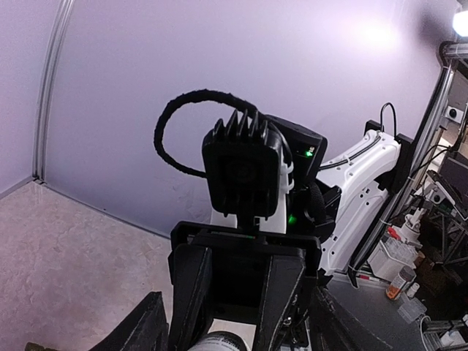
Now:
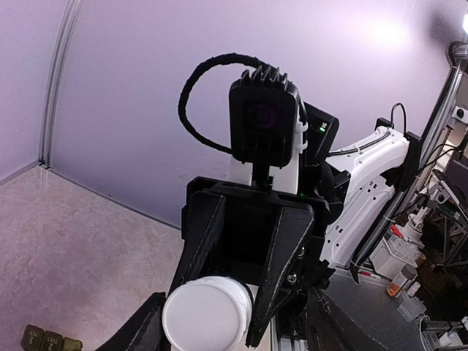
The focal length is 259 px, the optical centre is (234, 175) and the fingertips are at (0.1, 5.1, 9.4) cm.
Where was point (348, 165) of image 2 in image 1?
[338, 179]
